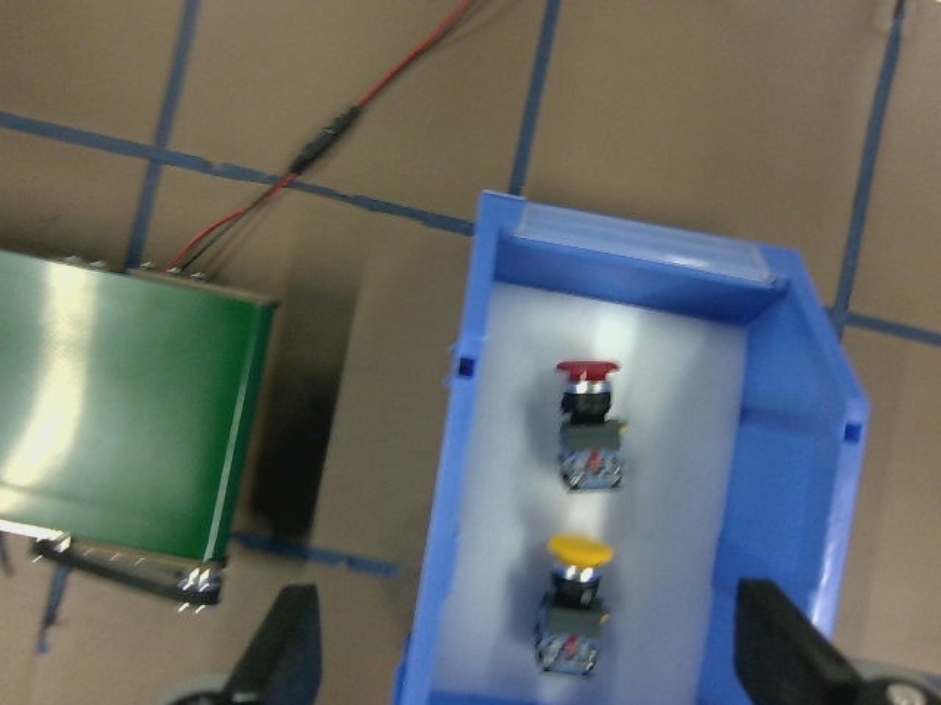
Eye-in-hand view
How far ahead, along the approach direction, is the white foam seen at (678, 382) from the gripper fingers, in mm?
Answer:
approximately 279 mm
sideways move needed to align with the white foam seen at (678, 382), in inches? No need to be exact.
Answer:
5 in to the right
